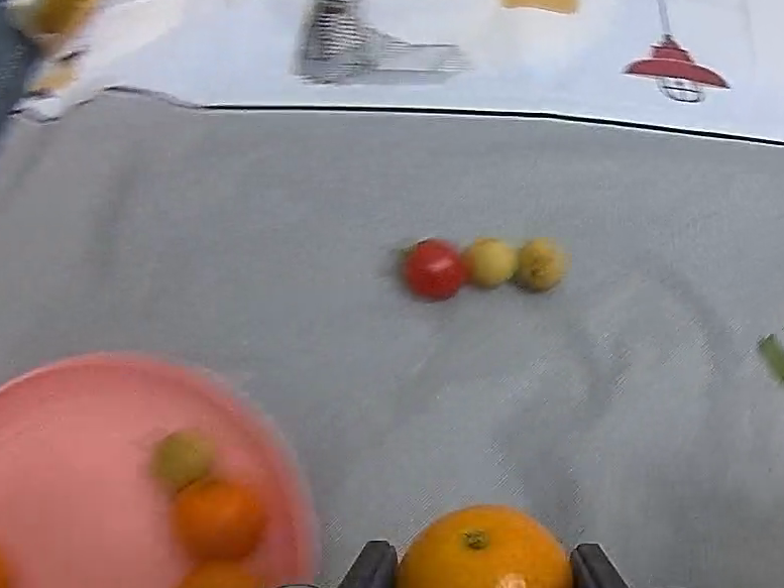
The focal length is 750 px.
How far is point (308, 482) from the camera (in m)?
0.318
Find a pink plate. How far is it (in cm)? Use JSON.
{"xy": [34, 442], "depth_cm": 29.9}
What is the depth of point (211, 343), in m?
0.353
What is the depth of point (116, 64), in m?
0.459
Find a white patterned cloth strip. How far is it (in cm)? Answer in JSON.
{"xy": [609, 8], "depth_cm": 53.0}
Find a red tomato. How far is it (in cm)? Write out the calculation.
Location: (435, 267)
Edge pixels: (404, 285), (462, 256)
Size in the image = sqrt((462 - 404)^2 + (285 - 256)^2) = 65 px
Physical size ≈ 3.3 cm
Distance from the camera = focal length * physical size / size in the image = 750 * 3.3 / 65 = 38.1 cm
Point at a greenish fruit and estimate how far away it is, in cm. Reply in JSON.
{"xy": [183, 459], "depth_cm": 29.4}
